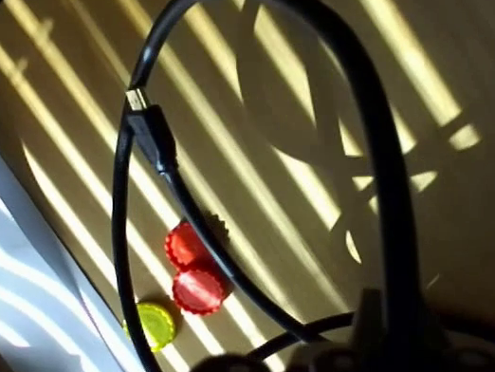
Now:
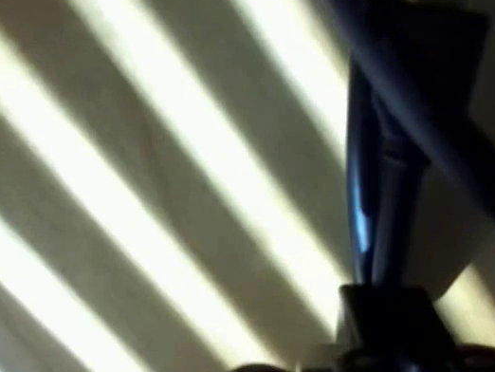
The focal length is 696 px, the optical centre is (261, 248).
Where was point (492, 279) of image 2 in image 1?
[456, 83]
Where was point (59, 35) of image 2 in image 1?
out of view
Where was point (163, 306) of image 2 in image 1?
[287, 82]
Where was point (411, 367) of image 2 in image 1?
on the gripper
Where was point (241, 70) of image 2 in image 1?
out of view
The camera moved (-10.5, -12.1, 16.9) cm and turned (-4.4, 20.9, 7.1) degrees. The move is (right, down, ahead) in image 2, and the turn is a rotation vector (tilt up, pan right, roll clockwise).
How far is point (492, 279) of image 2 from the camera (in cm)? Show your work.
In image 1: (456, 83)
Lens distortion: small
With the camera's turn undone = (456, 83) rotated by (4.4, -20.9, -7.1) degrees = (174, 23)
Disparity in x = 174 - 492 = -318 px
Pixels from centre = 174 - 261 = -87 px
Depth = (focal length * move right - pixels from centre * move ahead) / disparity = (696 * (-10.5) - (-87) * 16.9) / (-318) = (-7308 - (-1470.3)) / (-318) = -5837.7 / (-318) = 18.4 cm
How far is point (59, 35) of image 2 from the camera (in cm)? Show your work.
In image 1: out of view, so can't triangulate
Depth ~ 14.0 cm
